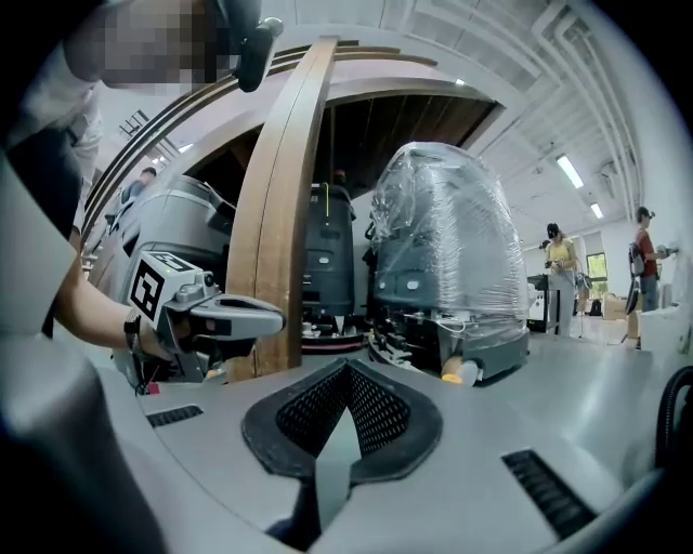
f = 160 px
the plastic-wrapped machine at x=445, y=238 z-depth ... 20.0 inches
3D dist the plastic-wrapped machine at x=445, y=238 to the surface at x=336, y=193 ... 29.1 inches
the surface at x=331, y=189 distance from viewpoint ... 37.1 inches
the surface at x=336, y=193 distance to camera ... 38.1 inches
Euclidean distance the surface at x=471, y=262 to the surface at x=198, y=255 ... 34.4 inches
more remote of the surface at x=198, y=255 and the surface at x=362, y=188 ... the surface at x=362, y=188
Euclidean the surface at x=270, y=149–the surface at x=331, y=189 ... 25.0 inches
spatial distance the surface at x=362, y=188 to the surface at x=445, y=200 ... 61.1 inches
